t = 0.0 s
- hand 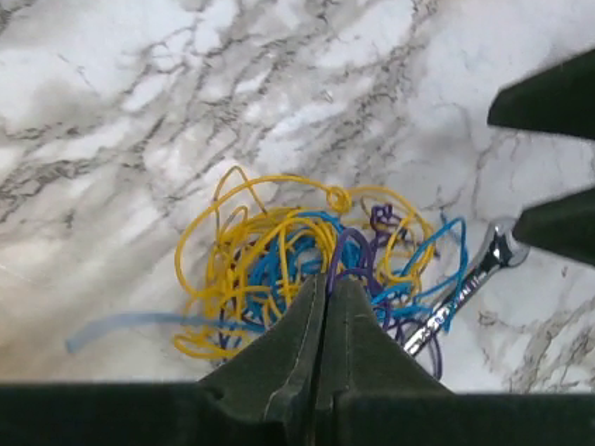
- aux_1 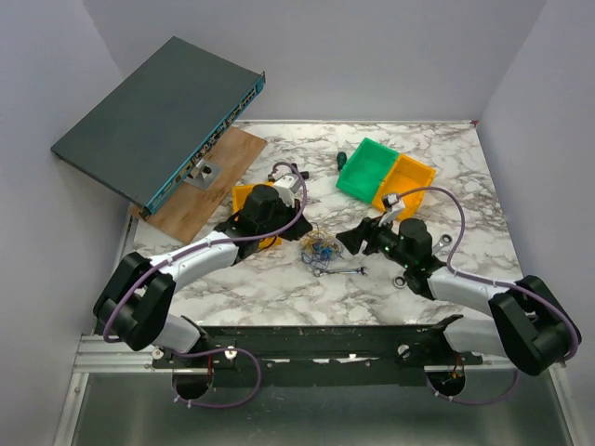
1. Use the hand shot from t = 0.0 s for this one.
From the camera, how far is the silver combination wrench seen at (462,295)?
Relative to the camera, the silver combination wrench seen at (462,295) sits at a depth of 29.3 centimeters.
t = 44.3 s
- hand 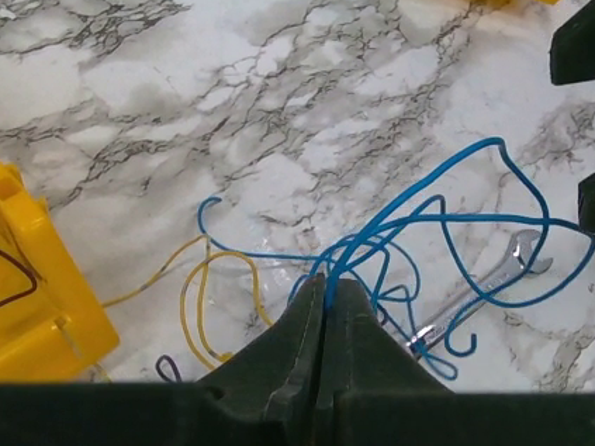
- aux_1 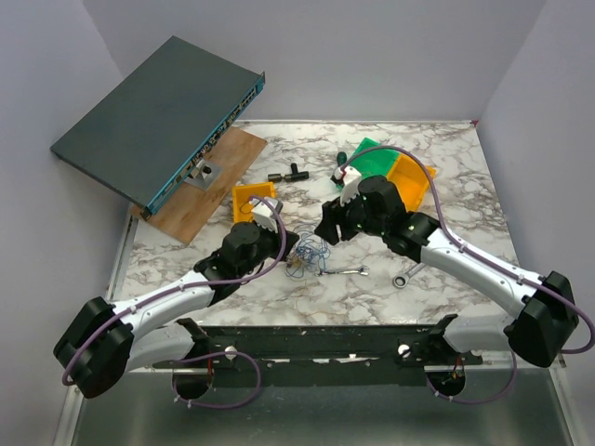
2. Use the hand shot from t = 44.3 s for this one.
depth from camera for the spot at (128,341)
The distance between the camera and the spot at (128,341) comes out to 25.4 centimeters.
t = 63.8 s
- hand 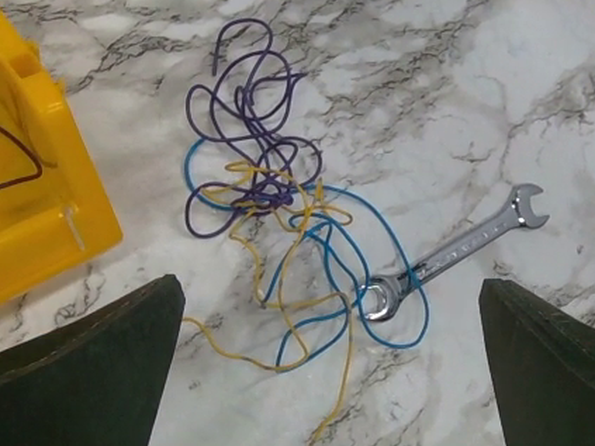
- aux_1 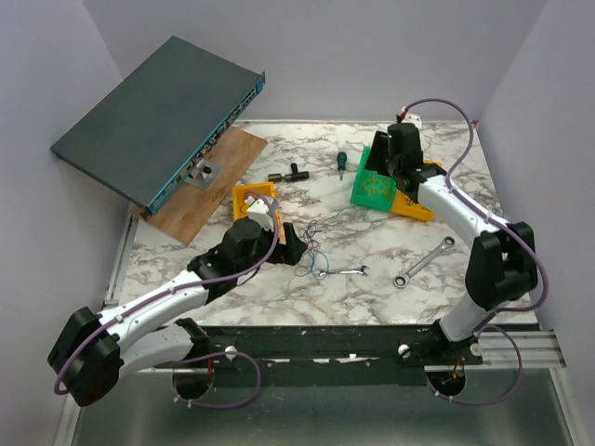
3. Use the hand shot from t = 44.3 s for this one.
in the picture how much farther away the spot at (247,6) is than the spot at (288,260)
Along the optical axis, the spot at (247,6) is offset behind the spot at (288,260) by 4.9 centimeters.
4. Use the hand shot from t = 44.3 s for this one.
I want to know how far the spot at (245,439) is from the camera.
The spot at (245,439) appears at a camera distance of 4.4 centimeters.
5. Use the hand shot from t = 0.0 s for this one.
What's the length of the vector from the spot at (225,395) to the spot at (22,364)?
The direct distance between the spot at (225,395) and the spot at (22,364) works out to 17.6 centimeters.
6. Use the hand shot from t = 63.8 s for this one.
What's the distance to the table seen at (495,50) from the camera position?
Measured from the camera, the table seen at (495,50) is 35.1 centimeters away.
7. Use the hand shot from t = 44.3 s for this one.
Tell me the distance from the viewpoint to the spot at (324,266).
The z-distance from the camera to the spot at (324,266) is 29.1 centimeters.
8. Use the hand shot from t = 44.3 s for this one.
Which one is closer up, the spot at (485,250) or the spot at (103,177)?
The nearer to the camera, of the spot at (485,250) and the spot at (103,177), is the spot at (103,177).
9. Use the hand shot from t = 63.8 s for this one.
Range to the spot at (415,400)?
From where the picture was taken, the spot at (415,400) is about 28.7 centimeters away.
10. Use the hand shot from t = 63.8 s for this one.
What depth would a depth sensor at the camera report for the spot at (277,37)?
The camera sees the spot at (277,37) at a depth of 29.8 centimeters.
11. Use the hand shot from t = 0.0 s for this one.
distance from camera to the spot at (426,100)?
The camera depth at the spot at (426,100) is 30.3 centimeters.
